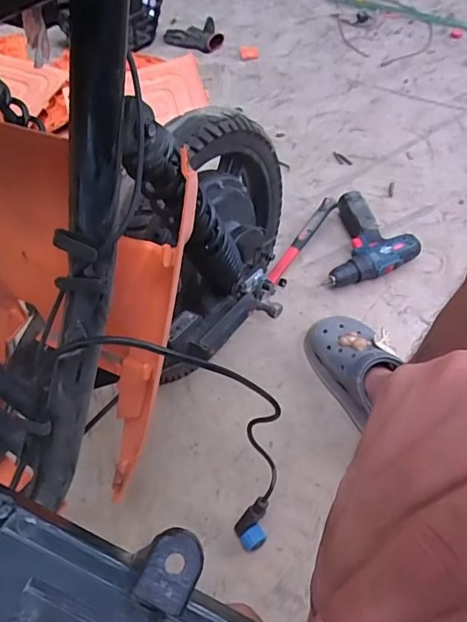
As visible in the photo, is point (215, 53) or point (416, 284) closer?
point (416, 284)

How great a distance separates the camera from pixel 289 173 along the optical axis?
3.475 feet

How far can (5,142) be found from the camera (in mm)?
385

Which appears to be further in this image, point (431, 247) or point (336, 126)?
point (336, 126)

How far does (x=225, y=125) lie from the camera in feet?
1.776

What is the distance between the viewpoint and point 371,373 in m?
0.662

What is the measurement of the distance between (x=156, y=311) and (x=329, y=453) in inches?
14.90

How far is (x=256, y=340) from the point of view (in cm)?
79.5

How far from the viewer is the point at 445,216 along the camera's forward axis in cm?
96.4

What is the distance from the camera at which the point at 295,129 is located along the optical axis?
117.4cm

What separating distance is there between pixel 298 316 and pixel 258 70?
88.4 centimetres

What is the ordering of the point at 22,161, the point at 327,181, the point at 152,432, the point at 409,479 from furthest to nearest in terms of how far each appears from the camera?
1. the point at 327,181
2. the point at 152,432
3. the point at 22,161
4. the point at 409,479

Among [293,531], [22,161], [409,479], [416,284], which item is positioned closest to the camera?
[409,479]

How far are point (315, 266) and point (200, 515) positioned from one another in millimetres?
492

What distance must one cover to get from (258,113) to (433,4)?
99.0cm

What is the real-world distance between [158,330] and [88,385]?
97mm

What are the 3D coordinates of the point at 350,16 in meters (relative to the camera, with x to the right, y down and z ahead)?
(0.386, -0.970, 1.555)

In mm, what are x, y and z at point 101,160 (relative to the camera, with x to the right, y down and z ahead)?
(-80, -91, 286)

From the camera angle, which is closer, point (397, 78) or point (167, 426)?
point (167, 426)

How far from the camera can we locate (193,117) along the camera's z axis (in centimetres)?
51.9

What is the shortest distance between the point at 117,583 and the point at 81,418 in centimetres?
25.8

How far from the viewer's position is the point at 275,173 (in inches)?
27.30

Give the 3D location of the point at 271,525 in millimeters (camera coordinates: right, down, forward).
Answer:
(51, 287, 633)
